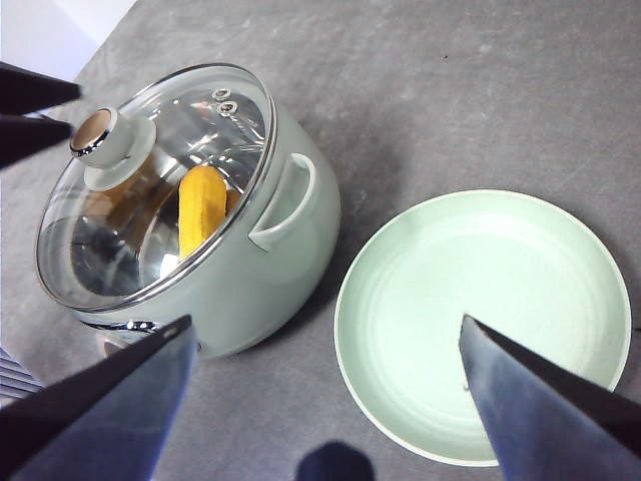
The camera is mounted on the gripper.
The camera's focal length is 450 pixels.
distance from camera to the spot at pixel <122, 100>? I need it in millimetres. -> 792 millimetres
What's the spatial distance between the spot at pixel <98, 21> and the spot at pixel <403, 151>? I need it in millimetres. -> 867 millimetres
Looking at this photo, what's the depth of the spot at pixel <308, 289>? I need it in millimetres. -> 380 millimetres
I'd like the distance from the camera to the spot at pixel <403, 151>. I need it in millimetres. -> 450 millimetres
